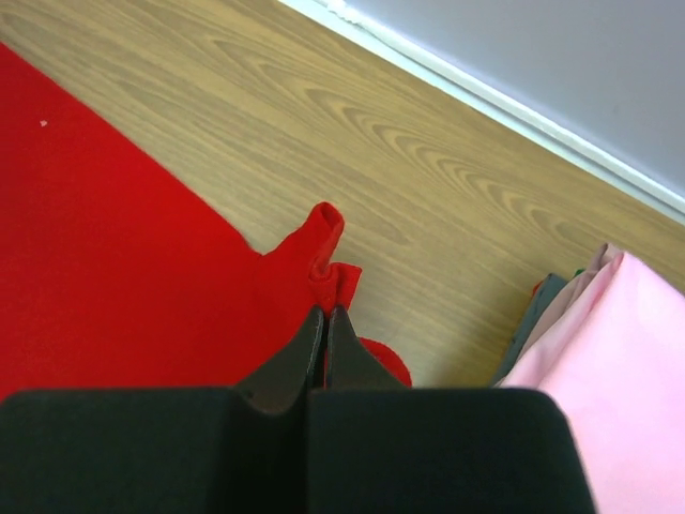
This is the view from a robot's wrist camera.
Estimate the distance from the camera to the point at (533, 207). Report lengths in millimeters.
349 mm.
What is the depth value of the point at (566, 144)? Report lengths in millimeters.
365 mm.
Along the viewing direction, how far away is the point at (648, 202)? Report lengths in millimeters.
361 mm.
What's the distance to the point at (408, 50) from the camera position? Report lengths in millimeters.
373 mm.
